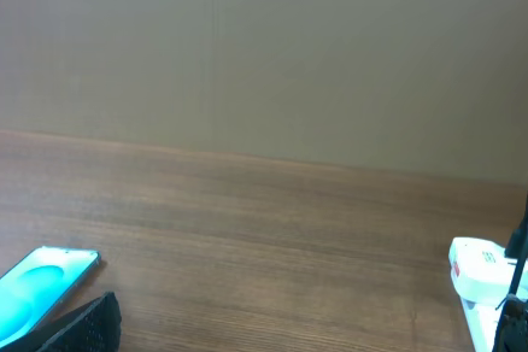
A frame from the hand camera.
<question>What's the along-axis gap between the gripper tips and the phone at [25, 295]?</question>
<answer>about 18.3 centimeters</answer>
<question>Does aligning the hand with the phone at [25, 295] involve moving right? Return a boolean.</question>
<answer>false</answer>
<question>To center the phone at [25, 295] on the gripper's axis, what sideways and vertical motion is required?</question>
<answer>24.2 centimeters left and 15.9 centimeters down</answer>
